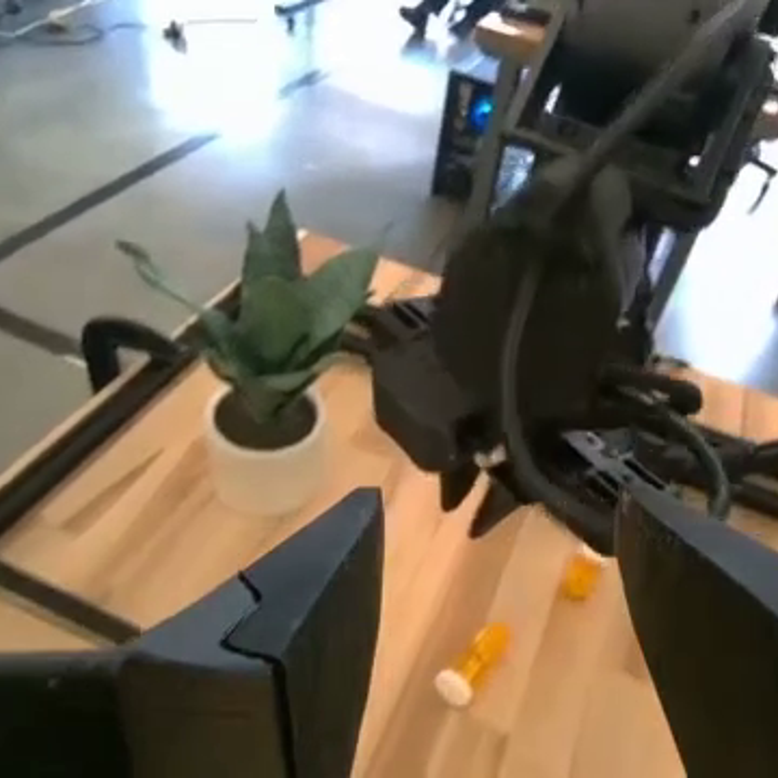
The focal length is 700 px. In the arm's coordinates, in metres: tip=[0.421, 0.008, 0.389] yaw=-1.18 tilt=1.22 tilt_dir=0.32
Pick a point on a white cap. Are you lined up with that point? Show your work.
White cap: at (454, 690)
Going straight down, the gripper lands: below the picture
Error right in the picture: about 0.070 m
Error up in the picture: about 0.165 m
Picture right, in the arm's axes = (cos(yaw), sin(yaw)) = (cos(-1.18), sin(-1.18)) = (0.381, -0.925)
Picture up, in the arm's axes = (-sin(yaw), cos(yaw)) = (0.925, 0.381)
Move = error right * picture right + error up * picture up = 0.070 * (0.381, -0.925) + 0.165 * (0.925, 0.381) = (0.179, -0.002) m
Goal = tip + move = (0.421, 0.008) + (0.179, -0.002) = (0.600, 0.006) m
Length of the move = sqrt(0.179^2 + (-0.002)^2) = 0.179 m
Lined up (within 0.02 m)? 0.179 >= 0.02, so no
